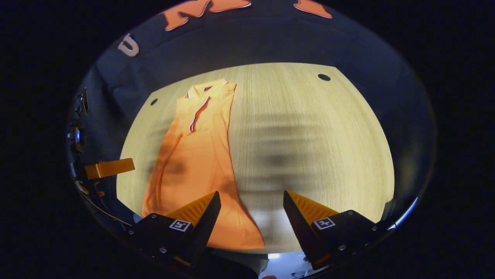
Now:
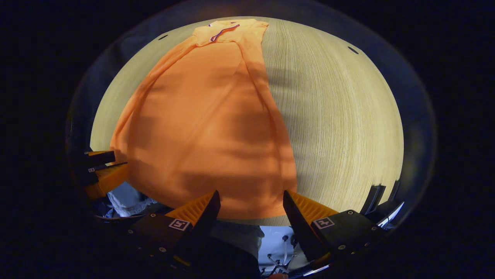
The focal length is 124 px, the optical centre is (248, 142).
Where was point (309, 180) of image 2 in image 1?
[269, 233]
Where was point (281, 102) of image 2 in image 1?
[243, 187]
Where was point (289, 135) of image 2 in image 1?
[250, 209]
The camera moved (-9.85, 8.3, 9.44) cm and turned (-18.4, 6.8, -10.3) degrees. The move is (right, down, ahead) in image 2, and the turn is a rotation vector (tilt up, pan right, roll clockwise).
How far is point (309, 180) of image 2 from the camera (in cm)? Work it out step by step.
Same point in image 1: (269, 233)
Lens distortion: too large to triangulate
Depth: about 14.6 cm
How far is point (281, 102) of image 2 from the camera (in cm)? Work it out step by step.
Same point in image 1: (243, 187)
Lens distortion: too large to triangulate
Depth: about 16.4 cm
